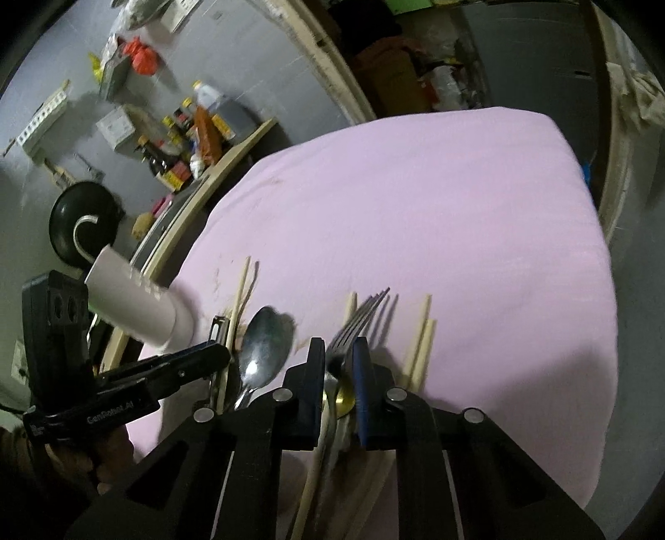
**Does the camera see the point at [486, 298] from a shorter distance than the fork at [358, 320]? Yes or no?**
Yes

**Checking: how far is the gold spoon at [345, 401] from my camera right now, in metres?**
Around 0.115 m

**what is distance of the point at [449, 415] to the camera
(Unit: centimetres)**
Around 6.8 cm

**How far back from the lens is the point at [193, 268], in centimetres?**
Around 29.7 cm

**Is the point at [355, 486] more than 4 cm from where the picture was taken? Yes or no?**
Yes

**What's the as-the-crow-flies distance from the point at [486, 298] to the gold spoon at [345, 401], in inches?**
Around 3.5 in

